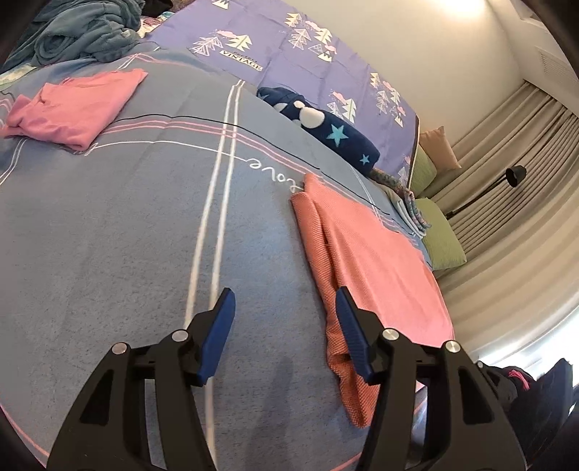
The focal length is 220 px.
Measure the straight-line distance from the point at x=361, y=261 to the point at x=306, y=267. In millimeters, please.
80
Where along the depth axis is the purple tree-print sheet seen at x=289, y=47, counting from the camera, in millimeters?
738
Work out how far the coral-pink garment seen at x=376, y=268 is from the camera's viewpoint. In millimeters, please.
250
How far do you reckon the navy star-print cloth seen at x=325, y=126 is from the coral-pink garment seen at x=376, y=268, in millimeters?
394
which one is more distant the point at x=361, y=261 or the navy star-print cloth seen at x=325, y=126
navy star-print cloth seen at x=325, y=126
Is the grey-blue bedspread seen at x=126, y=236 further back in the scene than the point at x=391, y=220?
no
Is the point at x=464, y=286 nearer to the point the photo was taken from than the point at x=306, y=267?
no
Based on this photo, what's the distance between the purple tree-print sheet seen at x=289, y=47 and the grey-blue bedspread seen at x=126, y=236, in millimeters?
1058
